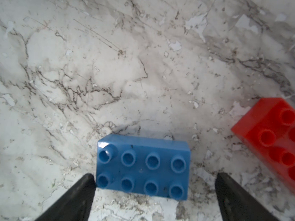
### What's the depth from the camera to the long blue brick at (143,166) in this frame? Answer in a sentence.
Its depth is about 90 mm.

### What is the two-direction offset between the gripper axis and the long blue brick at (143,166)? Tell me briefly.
Approximately 6 mm to the left and 13 mm up.

